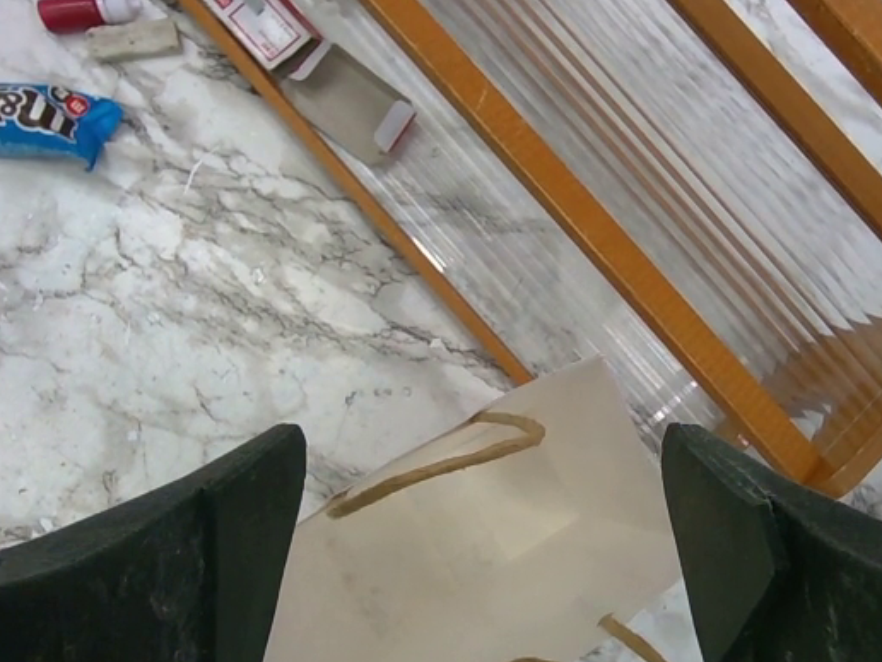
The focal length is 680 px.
[request] left or right of the gripper, the paper bag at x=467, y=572?
[reply] left
[request] Would the hand remain short of the blue packet following a 50 cm forward move along its axis?
[reply] no
[request] From the wrist camera view, is the blue packet on the gripper's left side?
[reply] yes
[request] Tell me whether the jaws would still fall short of the paper bag once pushed 6 cm along their axis.
[reply] yes
